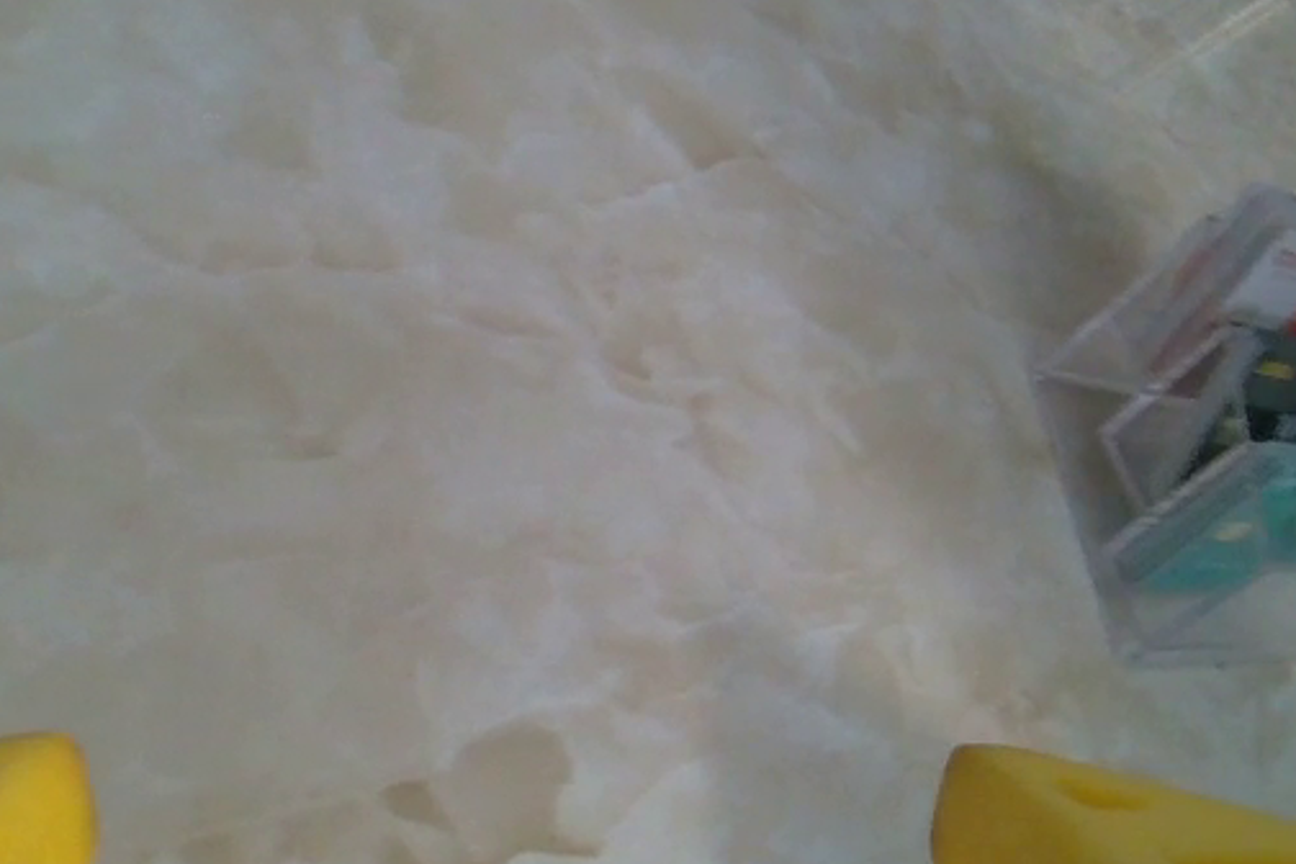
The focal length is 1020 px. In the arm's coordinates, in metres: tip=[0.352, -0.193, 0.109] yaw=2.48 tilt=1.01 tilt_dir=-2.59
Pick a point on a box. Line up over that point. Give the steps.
Box: at (1217, 441)
Spot straight below the gripper: (233, 849)
Offset right in the picture ≈ 0.250 m
Offset up in the picture ≈ 0.111 m
Picture right, in the arm's axes = (cos(yaw), sin(yaw)) = (cos(2.48), sin(2.48)) = (-0.789, 0.614)
Picture up, in the arm's axes = (-sin(yaw), cos(yaw)) = (-0.614, -0.789)
Move = offset right × picture right + offset up × picture up = 0.250 × (-0.789, 0.614) + 0.111 × (-0.614, -0.789) = (-0.265, 0.066) m
New position = tip + move = (0.352, -0.193) + (-0.265, 0.066) = (0.087, -0.127) m
Distance to move = √((-0.265)² + 0.066²) = 0.273 m
Lined up before the move (within 0.02 m)? 0.273 ≥ 0.02, so no
